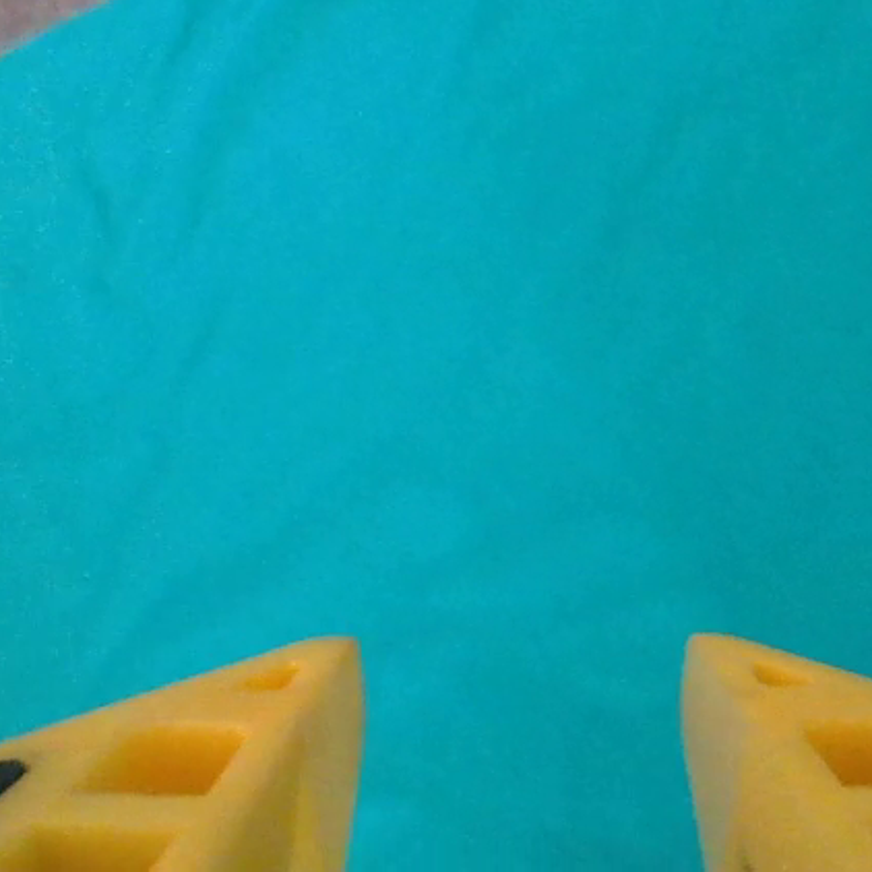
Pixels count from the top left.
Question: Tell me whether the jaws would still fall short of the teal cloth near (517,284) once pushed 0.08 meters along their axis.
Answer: yes

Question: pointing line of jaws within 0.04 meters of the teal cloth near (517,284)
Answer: yes

